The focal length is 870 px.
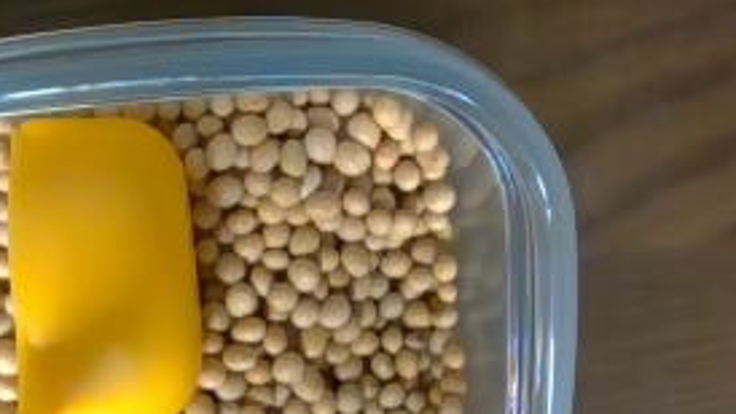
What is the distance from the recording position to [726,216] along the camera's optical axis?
25.2 centimetres

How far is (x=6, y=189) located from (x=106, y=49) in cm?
3.8

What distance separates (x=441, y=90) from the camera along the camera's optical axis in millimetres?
157

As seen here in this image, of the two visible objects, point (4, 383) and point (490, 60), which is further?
point (490, 60)

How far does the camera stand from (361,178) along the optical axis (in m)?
0.188

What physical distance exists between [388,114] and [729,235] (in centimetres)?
12.0

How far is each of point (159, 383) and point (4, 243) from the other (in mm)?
42

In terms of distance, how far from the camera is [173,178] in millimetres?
163

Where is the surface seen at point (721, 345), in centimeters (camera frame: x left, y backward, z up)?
(-9.6, -26.3, -3.9)

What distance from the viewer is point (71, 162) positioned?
0.152 metres

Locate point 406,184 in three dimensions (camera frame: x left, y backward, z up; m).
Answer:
(-0.007, -0.190, 0.005)

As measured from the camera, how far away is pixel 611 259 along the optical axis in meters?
0.250

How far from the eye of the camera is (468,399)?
19.5 centimetres

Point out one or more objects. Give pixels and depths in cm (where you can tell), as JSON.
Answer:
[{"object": "tan beans", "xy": [337, 291], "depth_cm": 19.2}, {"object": "clear plastic container", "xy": [538, 237]}, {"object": "yellow scoop", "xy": [100, 278], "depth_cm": 14.9}]

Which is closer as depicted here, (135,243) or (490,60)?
(135,243)

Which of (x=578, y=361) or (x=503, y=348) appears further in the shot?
(x=578, y=361)

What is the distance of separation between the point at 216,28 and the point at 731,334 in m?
0.181

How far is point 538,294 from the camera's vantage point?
0.565 ft
